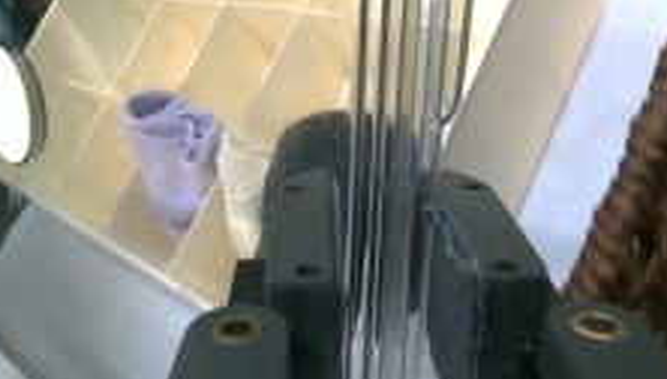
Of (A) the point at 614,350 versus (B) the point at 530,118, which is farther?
(B) the point at 530,118

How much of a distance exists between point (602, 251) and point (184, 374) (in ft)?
0.257

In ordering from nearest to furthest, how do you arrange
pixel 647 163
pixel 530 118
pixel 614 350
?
pixel 614 350 → pixel 647 163 → pixel 530 118

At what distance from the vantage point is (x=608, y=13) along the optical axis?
261 mm

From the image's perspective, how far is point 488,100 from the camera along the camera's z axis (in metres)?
0.205

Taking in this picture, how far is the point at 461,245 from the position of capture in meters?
0.081

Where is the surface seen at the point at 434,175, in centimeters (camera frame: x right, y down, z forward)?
(1.4, -0.2, 9.3)

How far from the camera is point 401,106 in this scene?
8.8 cm

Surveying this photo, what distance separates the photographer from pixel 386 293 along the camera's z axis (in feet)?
0.306

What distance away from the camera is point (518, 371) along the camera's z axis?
75 mm

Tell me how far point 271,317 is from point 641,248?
0.077m

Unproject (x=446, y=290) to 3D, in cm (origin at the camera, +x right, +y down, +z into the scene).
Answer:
(1.4, 1.3, 8.4)

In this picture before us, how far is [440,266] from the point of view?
8.8cm

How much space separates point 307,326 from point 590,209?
0.620 feet

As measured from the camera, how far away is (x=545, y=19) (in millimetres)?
222

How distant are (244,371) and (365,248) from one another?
0.035 m

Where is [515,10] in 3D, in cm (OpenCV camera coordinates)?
(5.7, -5.6, 20.4)

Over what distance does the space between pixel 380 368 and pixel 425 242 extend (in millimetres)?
20

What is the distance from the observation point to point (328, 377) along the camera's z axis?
0.248 feet

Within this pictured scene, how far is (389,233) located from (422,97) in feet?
0.063

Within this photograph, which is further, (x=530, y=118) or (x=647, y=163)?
(x=530, y=118)

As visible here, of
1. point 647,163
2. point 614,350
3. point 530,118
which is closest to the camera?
point 614,350

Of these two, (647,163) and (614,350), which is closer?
(614,350)
